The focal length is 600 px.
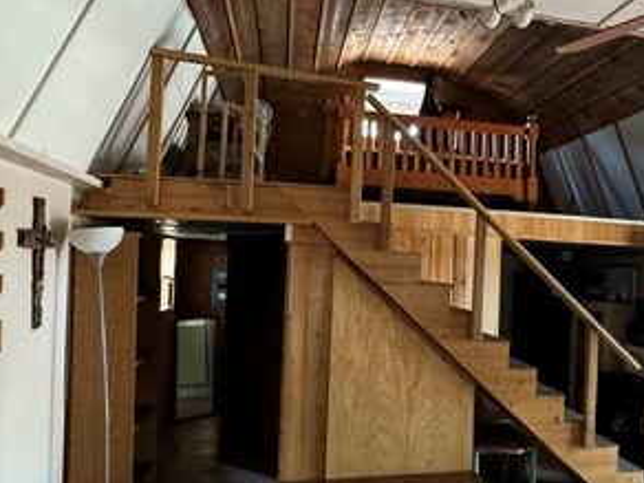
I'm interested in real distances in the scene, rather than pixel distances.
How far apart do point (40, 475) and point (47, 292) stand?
925 mm

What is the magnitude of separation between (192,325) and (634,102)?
17.3ft

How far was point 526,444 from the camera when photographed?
415 cm

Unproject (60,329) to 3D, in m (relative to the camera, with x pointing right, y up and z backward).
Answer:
(-1.38, -0.49, -3.55)

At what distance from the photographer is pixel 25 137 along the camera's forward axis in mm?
2782

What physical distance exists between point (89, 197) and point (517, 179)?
11.4 feet

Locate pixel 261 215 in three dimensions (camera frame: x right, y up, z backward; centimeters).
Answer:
(-33, 16, -379)

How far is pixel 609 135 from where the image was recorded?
568 centimetres

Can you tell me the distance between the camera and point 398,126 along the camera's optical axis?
12.6ft

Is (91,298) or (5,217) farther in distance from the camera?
(91,298)

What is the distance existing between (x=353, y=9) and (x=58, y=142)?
101 inches

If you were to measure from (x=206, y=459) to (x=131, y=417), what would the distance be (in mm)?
2121

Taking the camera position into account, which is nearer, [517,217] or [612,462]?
[612,462]

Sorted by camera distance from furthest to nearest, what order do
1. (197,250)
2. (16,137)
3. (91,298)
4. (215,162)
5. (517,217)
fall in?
(197,250)
(215,162)
(517,217)
(91,298)
(16,137)

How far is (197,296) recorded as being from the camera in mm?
7484

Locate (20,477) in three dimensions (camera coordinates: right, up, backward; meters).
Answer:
(-1.36, -1.11, -3.03)

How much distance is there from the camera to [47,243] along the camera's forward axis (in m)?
3.24

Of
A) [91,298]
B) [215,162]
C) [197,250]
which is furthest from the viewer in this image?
[197,250]

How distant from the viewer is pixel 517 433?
442cm

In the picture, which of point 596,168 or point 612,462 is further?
point 596,168

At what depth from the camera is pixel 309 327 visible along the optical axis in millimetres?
3986

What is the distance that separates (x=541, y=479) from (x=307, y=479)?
224 cm

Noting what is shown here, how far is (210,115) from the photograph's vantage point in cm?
565
